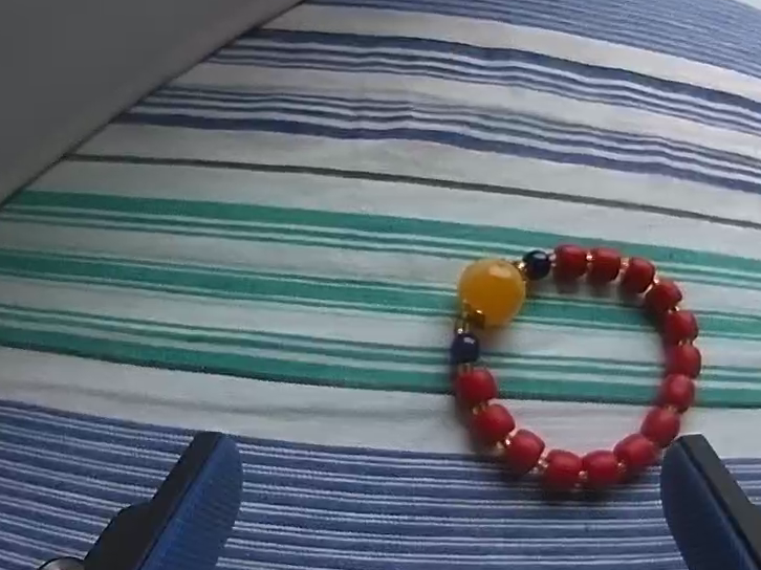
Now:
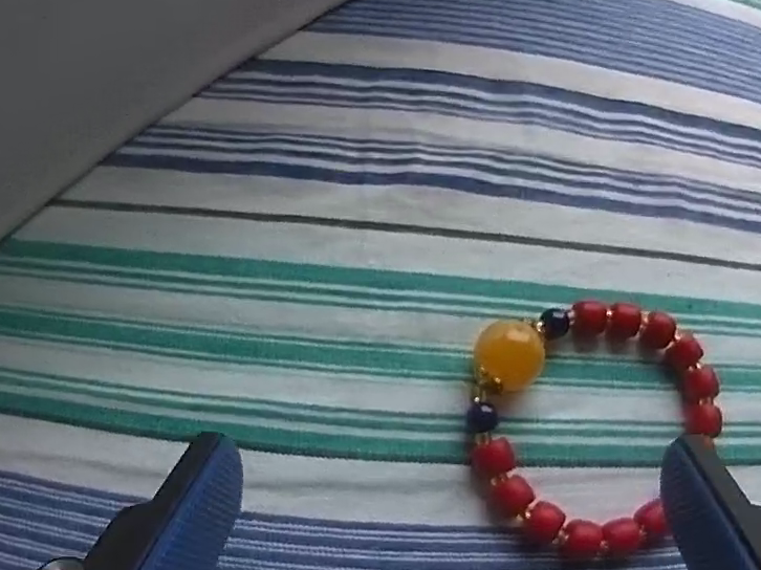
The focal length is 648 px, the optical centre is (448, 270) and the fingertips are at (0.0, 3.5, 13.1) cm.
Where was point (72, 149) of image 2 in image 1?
[85, 107]
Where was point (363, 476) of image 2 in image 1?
[351, 403]
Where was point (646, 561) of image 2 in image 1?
[626, 495]
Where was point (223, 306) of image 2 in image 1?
[223, 247]
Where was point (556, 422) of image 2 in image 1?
[536, 358]
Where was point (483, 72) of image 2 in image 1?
[474, 41]
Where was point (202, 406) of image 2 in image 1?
[200, 337]
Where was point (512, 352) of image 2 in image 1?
[494, 288]
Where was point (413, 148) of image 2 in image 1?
[405, 107]
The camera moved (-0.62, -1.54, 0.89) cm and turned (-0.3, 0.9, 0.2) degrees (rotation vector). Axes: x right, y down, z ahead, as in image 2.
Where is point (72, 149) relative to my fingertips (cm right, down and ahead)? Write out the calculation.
In image 1: (85, 107)
Lens distortion: too large to triangulate
Depth by eye ≈ 15.1 cm
Right of the camera ≈ -10.1 cm
Down from the camera ≈ -3.3 cm
Offset = (right, down, depth) − fingertips = (-10.1, -3.3, 15.1) − (0.0, 3.5, 13.1) = (-10.1, -6.8, 2.0) cm
Between the fingers? no
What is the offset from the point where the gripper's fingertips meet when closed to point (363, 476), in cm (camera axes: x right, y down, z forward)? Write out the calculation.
In image 1: (351, 403)
Lens distortion: small
Without the rotation = (351, 403) rotated by (0.3, -0.9, -0.2) degrees = (341, 400)
Parallax in y = 400 − 476 = -76 px
Pixels from centre = 400 − 270 = 130 px
Depth = (focal length × move down − pixels from centre × move ahead) / parallax = (648 × (-1.54) − 130 × 0.89) / (-76) = (-997.92 − 115.7) / (-76) = -1113.62 / (-76) = 14.7 cm
Right of the camera ≈ -2.0 cm
Down from the camera ≈ 4.8 cm
Offset = (right, down, depth) − fingertips = (-2.0, 4.8, 14.7) − (0.0, 3.5, 13.1) = (-2.0, 1.3, 1.6) cm
Between the fingers? maybe
